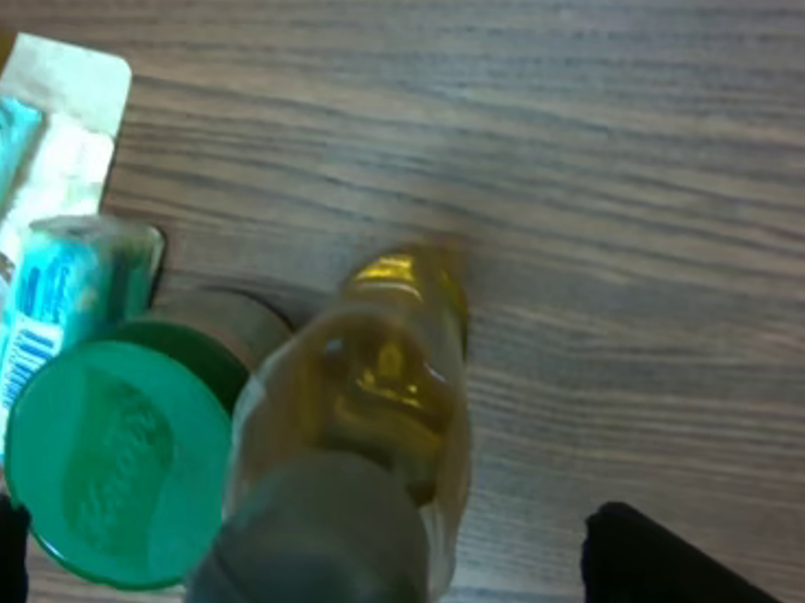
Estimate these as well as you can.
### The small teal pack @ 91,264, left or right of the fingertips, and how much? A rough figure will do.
Approximately 3 inches left.

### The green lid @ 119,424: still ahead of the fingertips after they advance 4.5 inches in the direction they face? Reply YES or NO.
NO.

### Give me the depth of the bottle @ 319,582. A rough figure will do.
The depth is 3 inches.

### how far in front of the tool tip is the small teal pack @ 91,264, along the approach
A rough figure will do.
Still 5 inches.

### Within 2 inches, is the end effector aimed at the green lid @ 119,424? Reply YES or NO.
NO.

